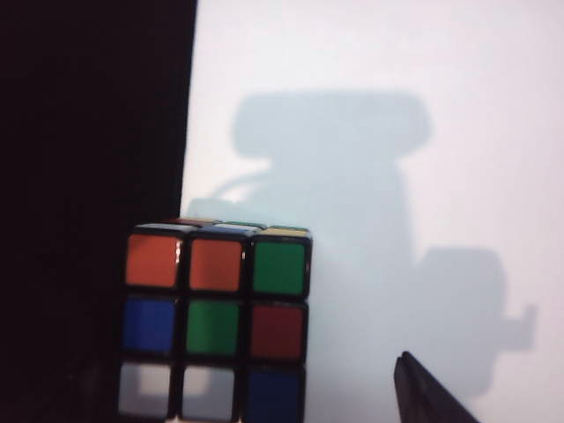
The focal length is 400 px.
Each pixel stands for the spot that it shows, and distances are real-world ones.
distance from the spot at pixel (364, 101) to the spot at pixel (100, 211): 4.9 in.
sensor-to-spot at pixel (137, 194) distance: 6.9 in.
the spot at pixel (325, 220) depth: 6.9 in.
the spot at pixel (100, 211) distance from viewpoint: 6.9 in.
